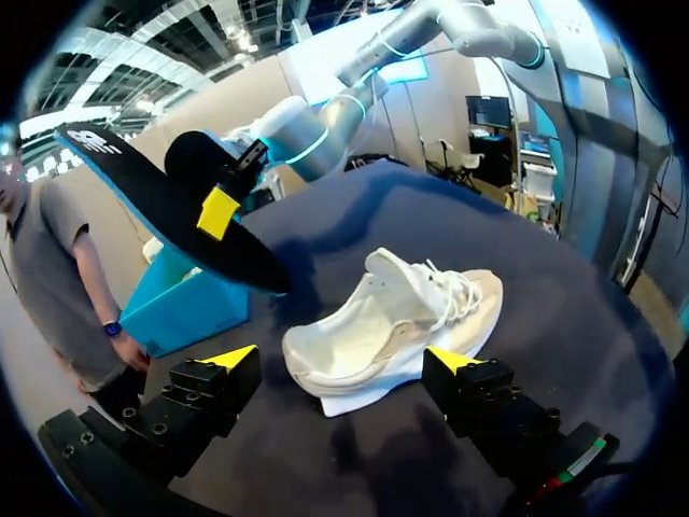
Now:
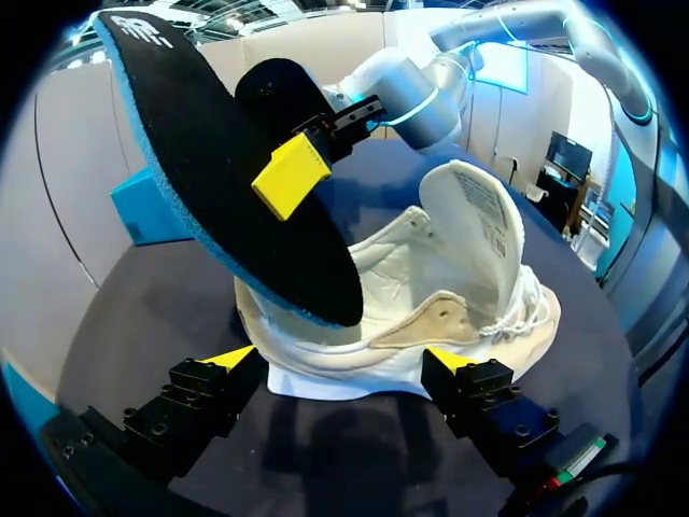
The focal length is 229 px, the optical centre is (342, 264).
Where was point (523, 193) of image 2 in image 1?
[461, 165]
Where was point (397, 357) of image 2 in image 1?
[391, 361]
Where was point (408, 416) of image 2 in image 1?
[421, 393]
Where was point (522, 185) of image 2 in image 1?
[458, 159]
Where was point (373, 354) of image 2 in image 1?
[377, 366]
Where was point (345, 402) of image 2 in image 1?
[378, 402]
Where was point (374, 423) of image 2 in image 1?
[402, 407]
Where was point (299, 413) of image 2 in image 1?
[353, 421]
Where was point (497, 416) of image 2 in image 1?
on the gripper
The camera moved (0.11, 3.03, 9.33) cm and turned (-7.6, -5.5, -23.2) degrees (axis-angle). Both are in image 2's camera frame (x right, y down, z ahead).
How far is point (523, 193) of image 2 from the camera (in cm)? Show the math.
In image 1: (461, 165)
Lens distortion: too large to triangulate
Estimated depth ≈ 147.6 cm
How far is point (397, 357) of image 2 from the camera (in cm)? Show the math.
In image 1: (391, 361)
Lens distortion: too large to triangulate
Estimated depth ≈ 11.2 cm
